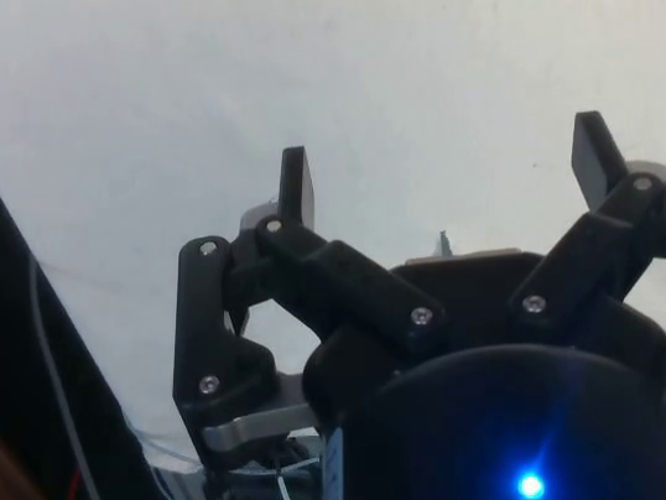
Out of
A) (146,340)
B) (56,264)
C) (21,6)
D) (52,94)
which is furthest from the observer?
(146,340)

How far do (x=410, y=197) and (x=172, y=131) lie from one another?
0.207m

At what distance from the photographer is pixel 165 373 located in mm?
835

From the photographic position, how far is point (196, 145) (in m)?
0.623

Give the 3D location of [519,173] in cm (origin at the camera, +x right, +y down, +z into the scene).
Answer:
(15.8, -6.4, 63.5)

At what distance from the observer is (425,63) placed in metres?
0.566

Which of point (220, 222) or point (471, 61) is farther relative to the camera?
point (220, 222)

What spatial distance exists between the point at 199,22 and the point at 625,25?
30.7 centimetres

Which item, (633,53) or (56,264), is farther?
(56,264)

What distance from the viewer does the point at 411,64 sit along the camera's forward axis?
567 mm

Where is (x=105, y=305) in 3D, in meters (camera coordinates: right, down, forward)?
(-0.227, 0.055, 0.761)

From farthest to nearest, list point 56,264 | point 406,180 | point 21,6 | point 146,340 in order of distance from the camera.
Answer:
point 146,340 > point 56,264 > point 406,180 > point 21,6

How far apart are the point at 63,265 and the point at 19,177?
4.16 inches

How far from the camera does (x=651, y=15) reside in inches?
21.12

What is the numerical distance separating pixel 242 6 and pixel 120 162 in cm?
18.0

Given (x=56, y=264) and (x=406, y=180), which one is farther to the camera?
(x=56, y=264)

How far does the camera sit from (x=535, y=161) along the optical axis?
62.5cm

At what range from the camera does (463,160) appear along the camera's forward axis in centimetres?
62.6

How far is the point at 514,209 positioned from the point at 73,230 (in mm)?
397

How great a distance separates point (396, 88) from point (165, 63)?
176mm

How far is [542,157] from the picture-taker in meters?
0.622

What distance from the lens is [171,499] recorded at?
1.055 meters

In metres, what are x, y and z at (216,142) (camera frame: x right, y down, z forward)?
(-0.096, -0.088, 0.621)
